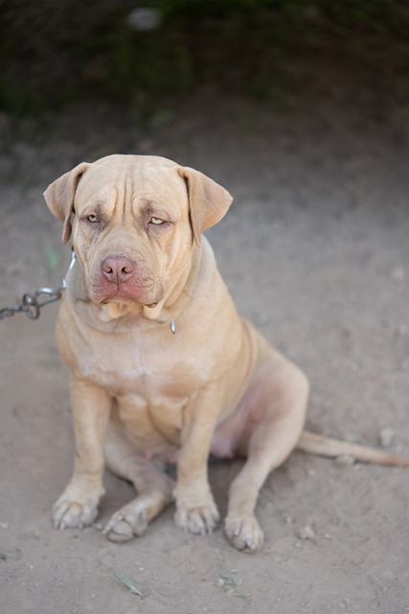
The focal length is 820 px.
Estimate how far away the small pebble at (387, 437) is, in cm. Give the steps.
Edges: (386, 426), (386, 448)
Real span: about 12.4 cm
Span in pixels = 448 - 426 = 22 px
Distance = focal length * real span / span in pixels = 820 * 12.4 / 22 = 462.2 cm
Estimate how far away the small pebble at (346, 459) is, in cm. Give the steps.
Edges: (335, 458), (355, 461)
Real span: about 10.9 cm
Span in pixels = sqrt((355 - 335)^2 + (461 - 458)^2) = 20 px
Distance = focal length * real span / span in pixels = 820 * 10.9 / 20 = 446.9 cm
